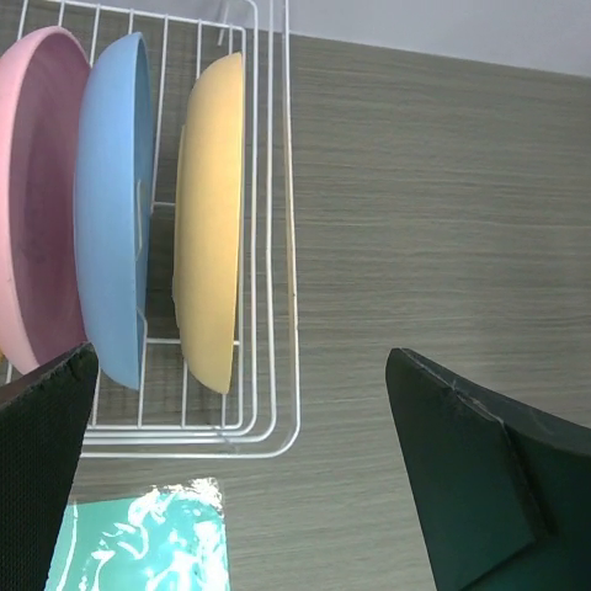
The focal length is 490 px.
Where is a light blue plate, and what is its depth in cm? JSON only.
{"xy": [117, 126], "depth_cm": 19.6}
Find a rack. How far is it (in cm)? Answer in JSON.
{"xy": [170, 419], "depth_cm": 36.2}
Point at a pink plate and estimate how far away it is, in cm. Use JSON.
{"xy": [54, 70], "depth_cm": 26.9}
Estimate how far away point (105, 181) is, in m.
0.19
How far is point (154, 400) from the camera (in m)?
0.36
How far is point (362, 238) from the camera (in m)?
0.44
